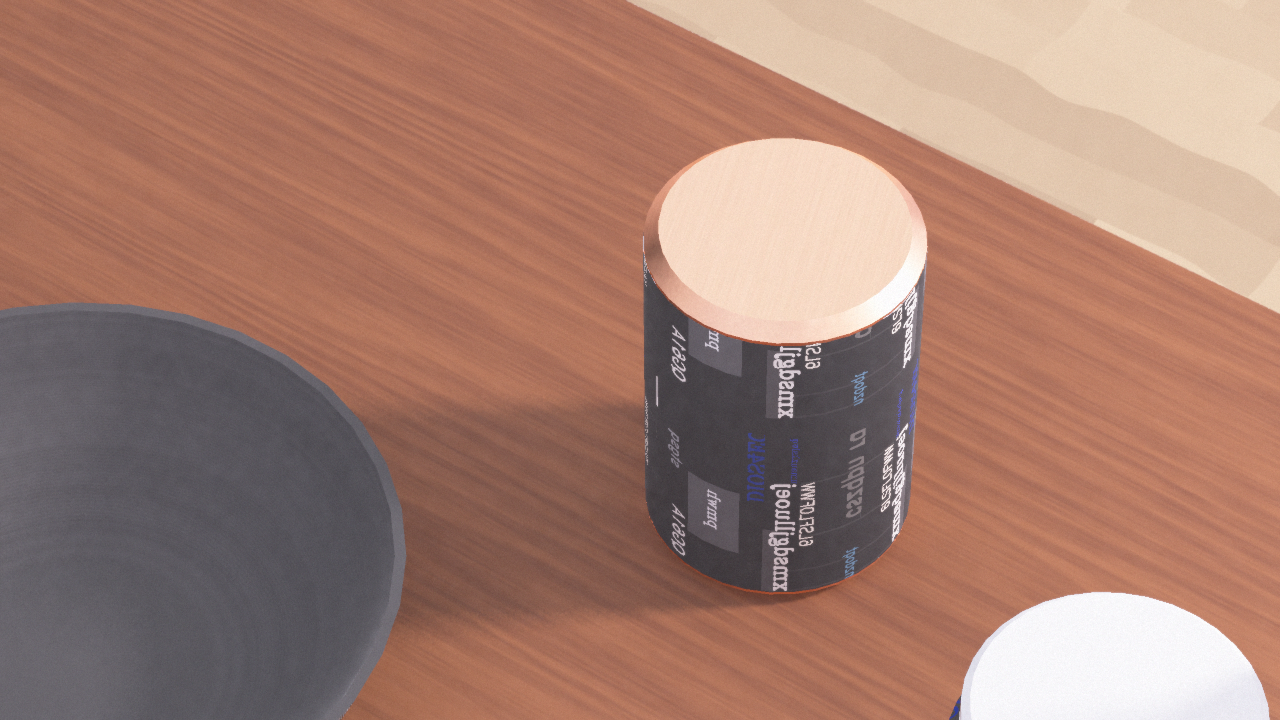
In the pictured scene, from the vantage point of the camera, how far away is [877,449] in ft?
3.374

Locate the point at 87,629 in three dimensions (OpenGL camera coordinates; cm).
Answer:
(-15.0, -7.3, -105.2)

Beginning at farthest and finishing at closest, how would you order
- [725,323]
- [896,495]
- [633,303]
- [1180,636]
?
[633,303], [896,495], [725,323], [1180,636]

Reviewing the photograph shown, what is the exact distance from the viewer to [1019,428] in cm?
110.4

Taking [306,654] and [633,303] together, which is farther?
[633,303]

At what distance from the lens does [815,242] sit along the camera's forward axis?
3.284 feet

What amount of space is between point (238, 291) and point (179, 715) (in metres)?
0.159

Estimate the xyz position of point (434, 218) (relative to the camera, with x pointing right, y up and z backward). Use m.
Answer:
(-0.062, 0.042, -1.161)

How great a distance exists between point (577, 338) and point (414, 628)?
0.115 metres

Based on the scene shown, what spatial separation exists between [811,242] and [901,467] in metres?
0.081

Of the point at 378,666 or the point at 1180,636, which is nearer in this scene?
the point at 1180,636

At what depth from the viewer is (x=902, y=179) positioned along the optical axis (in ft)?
3.841

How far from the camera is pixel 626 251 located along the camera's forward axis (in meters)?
1.151

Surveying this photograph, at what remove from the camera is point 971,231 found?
1156 millimetres

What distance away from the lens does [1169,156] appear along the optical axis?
2229 mm

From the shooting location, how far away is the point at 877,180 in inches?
40.00

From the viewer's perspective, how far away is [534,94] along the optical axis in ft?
3.926

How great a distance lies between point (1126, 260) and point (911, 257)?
167mm

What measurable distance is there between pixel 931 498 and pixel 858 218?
11.3 cm

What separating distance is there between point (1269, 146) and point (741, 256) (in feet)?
4.214

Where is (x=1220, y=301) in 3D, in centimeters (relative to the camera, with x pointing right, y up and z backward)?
(17.0, 1.7, -113.6)

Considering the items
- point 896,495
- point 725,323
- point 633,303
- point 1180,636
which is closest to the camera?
point 1180,636
